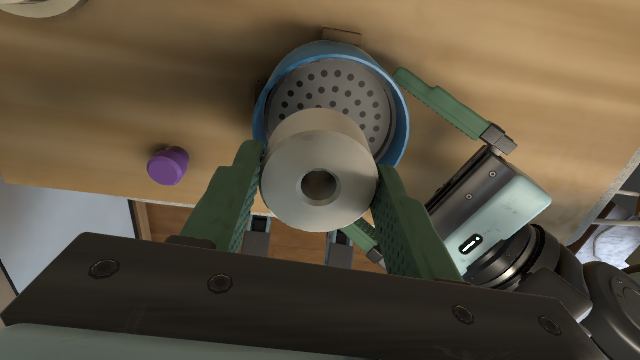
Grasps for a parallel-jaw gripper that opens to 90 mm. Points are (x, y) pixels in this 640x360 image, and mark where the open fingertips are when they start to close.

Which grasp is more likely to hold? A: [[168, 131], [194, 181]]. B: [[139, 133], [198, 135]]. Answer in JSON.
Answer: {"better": "A", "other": "slips"}

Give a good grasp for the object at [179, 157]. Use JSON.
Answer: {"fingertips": [[151, 141], [198, 175]]}

